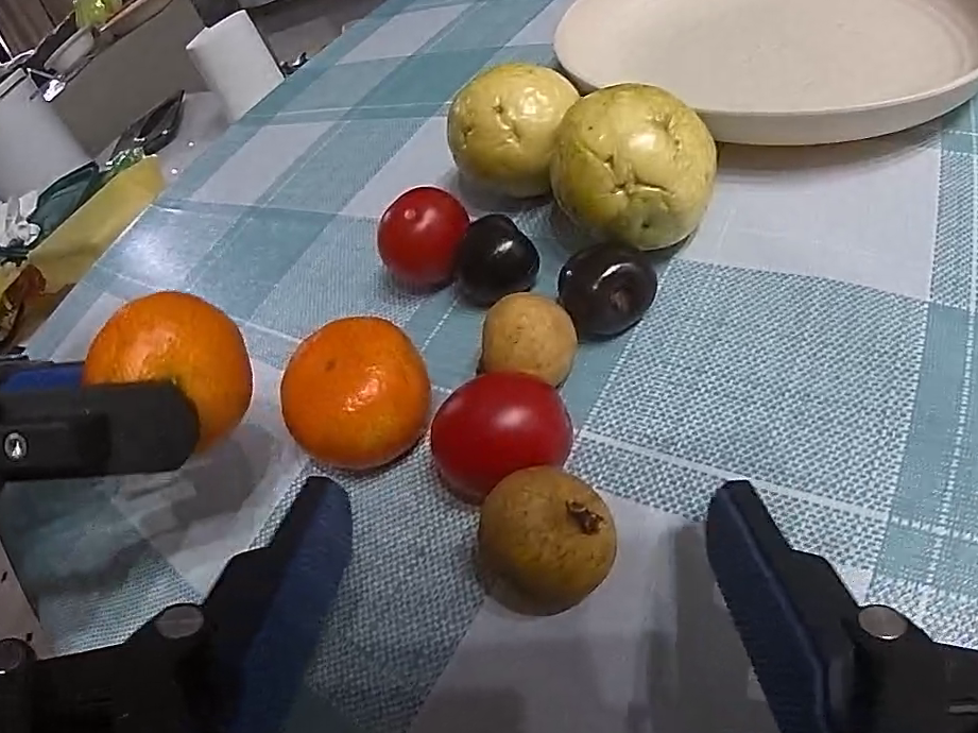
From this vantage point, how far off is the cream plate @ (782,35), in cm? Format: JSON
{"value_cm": 26.2}
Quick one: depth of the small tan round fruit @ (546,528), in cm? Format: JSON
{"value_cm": 12.4}
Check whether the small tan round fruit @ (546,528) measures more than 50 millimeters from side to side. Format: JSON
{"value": false}
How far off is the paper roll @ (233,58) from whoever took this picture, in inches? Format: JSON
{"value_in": 23.5}
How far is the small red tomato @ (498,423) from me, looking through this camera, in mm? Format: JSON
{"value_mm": 147}
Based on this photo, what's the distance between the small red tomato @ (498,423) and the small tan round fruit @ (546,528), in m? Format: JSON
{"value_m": 0.031}
